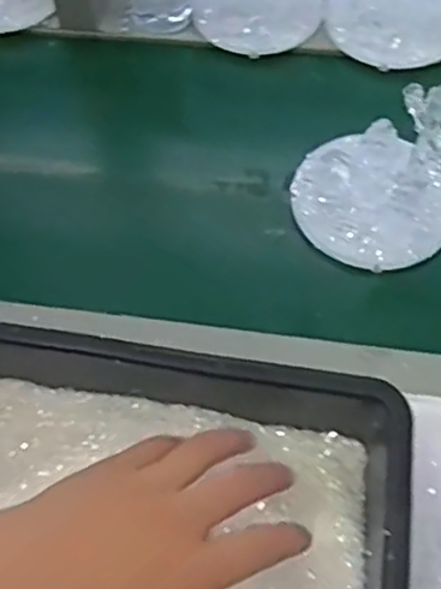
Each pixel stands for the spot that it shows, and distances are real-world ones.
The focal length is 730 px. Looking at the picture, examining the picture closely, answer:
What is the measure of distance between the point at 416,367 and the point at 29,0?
0.518m

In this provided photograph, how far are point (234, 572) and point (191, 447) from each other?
6.5cm

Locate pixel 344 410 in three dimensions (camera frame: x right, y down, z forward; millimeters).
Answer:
(80, 73, 494)

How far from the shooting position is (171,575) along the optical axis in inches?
14.11

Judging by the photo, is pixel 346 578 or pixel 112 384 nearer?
pixel 346 578

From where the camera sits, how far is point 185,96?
2.614 ft

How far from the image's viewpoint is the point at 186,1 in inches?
27.33

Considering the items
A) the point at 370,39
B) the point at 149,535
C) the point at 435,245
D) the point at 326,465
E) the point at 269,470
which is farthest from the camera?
the point at 370,39

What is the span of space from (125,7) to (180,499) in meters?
0.544

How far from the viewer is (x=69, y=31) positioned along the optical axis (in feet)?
2.386

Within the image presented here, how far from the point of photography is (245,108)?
785mm

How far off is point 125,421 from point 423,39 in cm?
44.6

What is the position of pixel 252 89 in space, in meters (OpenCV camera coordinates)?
(0.035, -0.218, 0.764)

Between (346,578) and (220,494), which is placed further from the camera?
(346,578)

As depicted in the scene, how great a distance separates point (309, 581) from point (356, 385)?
0.383 feet

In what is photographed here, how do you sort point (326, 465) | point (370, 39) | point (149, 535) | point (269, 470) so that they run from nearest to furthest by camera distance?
point (149, 535), point (269, 470), point (326, 465), point (370, 39)

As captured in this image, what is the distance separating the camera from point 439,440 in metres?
0.516

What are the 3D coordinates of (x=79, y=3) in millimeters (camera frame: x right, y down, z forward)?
(-143, -296, 710)

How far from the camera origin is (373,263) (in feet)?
1.945

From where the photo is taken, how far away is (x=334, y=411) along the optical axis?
0.495 m

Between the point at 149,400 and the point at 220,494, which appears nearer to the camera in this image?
the point at 220,494

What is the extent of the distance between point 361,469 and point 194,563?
0.168m

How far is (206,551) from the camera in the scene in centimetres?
37.0
